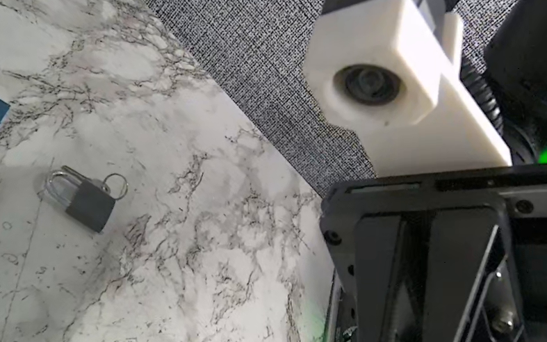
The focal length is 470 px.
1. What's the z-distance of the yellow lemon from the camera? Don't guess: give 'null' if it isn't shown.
null
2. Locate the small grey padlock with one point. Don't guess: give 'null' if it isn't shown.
<83, 201>
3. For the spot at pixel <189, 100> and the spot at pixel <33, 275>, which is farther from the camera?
The spot at pixel <189, 100>.
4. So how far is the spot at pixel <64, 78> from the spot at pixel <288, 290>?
0.290 meters.
